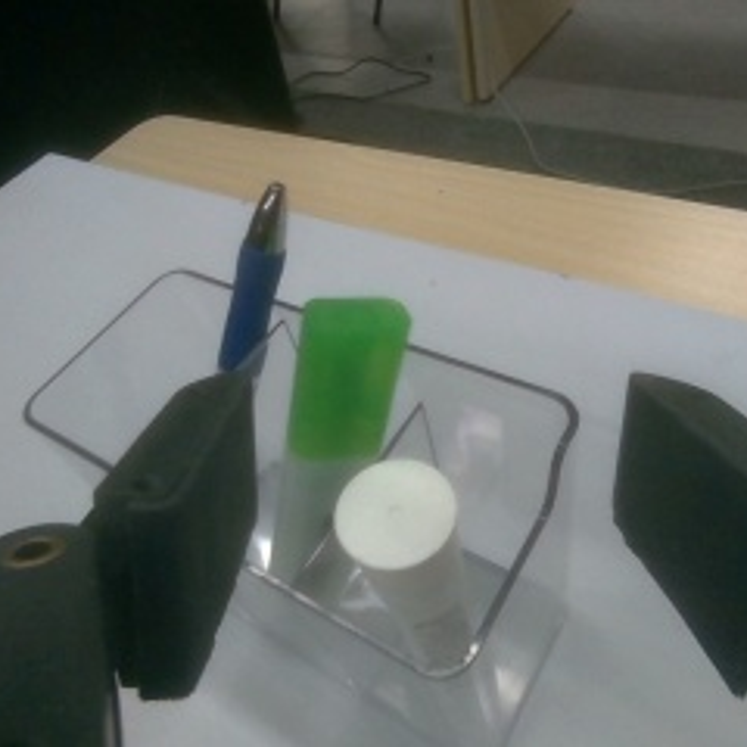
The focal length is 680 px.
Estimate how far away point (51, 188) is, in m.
0.462
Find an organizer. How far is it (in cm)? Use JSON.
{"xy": [490, 427], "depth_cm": 16.3}
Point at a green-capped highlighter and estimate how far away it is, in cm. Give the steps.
Location: (356, 328)
Edge pixels: (326, 536), (359, 298)
Span in the image = √((359 - 326)² + (536 - 298)²) = 240 px
True span ≈ 5.5 cm
Depth = focal length · true span / span in the image = 680 · 5.5 / 240 = 15.6 cm
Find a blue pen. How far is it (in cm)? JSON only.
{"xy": [259, 266], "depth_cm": 16.6}
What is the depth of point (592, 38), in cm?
186.7
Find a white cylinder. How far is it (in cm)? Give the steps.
Location: (396, 508)
Edge pixels: (361, 570), (460, 559)
Span in the image = √((460 - 361)² + (570 - 559)²) = 100 px
True span ≈ 2.2 cm
Depth = focal length · true span / span in the image = 680 · 2.2 / 100 = 15.0 cm
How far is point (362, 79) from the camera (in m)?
1.953
